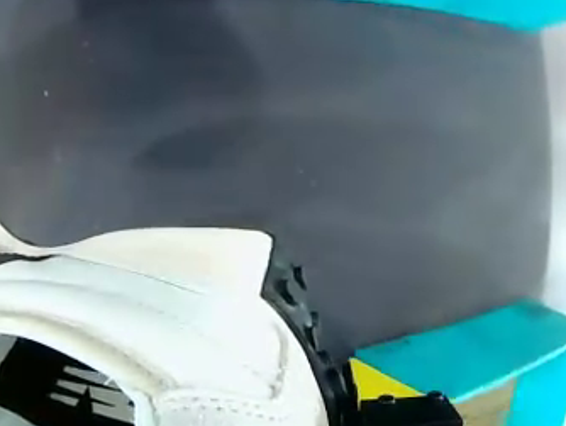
Operator: Calculate the distance from the spot at pixel column 212, row 391 to the spot at pixel column 549, row 336. [cm] Leave out the unit.
Robot: 44.7
Operator: How far is the spot at pixel column 382, row 265 from me, looking through this camera in cm? Leave out the unit.
Robot: 39.3
Operator: Which one is closer to the lens, the spot at pixel column 356, row 177 or the spot at pixel column 175, row 352, in this image?
Robot: spot at pixel column 175, row 352
Operator: Depth comparison between the spot at pixel column 212, row 391 and the spot at pixel column 44, row 151: which is farther?
Robot: spot at pixel column 44, row 151
Operator: Does the spot at pixel column 443, row 367 lie beyond 10 centimetres of the camera?
Robot: yes
Operator: how far away is the spot at pixel column 549, row 336 from the camera in this shot
[cm] Leave out the unit.
Robot: 32.9
Operator: How far are the spot at pixel column 356, row 177 and the spot at pixel column 382, row 265 from each other in cm? Leave out the unit.
Robot: 10.6
